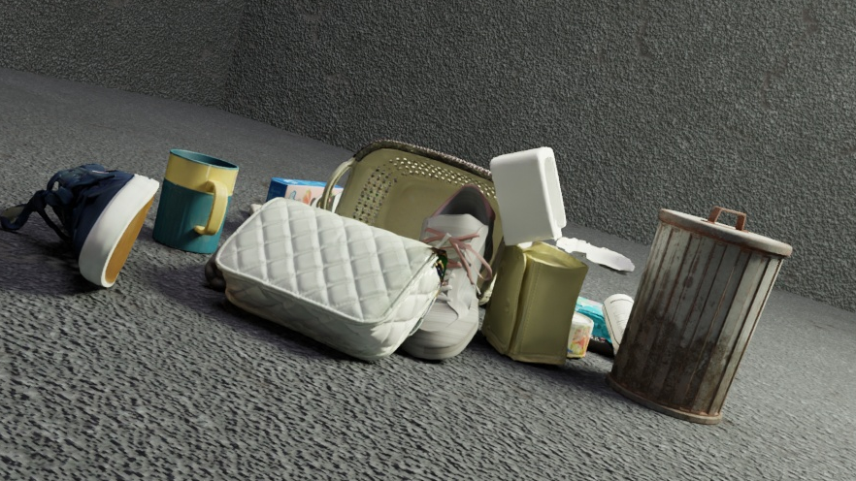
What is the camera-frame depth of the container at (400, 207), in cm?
113.1
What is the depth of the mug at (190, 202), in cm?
103.8
